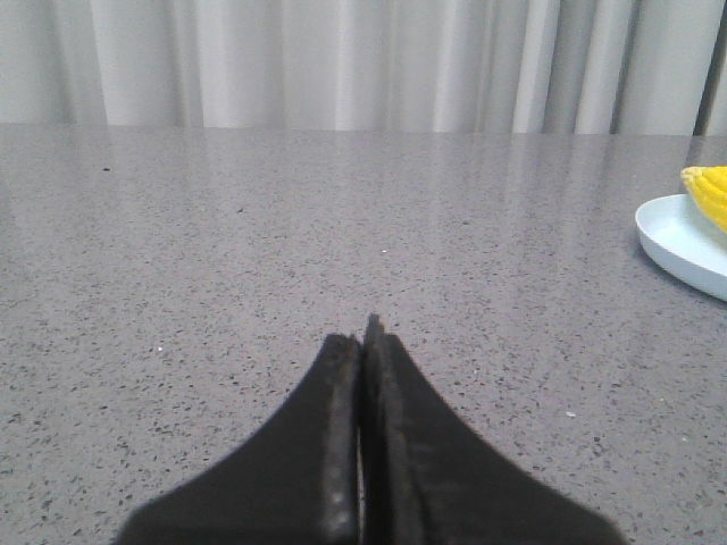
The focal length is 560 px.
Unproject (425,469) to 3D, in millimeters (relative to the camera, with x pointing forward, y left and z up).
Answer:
(70, -8, -28)

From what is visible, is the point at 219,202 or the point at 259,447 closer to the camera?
the point at 259,447

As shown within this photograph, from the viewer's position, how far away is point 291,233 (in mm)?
412

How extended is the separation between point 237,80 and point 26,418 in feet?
1.896

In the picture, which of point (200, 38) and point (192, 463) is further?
point (200, 38)

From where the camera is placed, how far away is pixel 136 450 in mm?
213

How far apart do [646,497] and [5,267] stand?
0.368 metres

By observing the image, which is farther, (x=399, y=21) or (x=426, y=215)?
(x=399, y=21)

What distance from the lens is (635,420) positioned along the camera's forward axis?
23.4cm

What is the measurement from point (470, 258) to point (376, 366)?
283mm

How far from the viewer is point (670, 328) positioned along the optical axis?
30.0cm

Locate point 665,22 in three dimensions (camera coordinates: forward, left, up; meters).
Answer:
(0.714, -0.382, 0.286)

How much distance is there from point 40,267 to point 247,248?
5.02 inches

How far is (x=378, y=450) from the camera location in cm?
8.8

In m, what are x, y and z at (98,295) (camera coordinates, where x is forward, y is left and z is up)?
(0.321, 0.152, -0.028)

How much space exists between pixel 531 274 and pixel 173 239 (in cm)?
24.8

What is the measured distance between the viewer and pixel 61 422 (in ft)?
0.741

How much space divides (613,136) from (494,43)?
0.200 meters

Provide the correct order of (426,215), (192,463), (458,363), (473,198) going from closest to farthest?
(192,463), (458,363), (426,215), (473,198)

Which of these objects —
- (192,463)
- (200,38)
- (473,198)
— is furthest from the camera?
(200,38)

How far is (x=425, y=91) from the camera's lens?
0.750m

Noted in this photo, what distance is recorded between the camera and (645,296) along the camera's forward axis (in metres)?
0.332

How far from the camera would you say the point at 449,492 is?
0.065 m
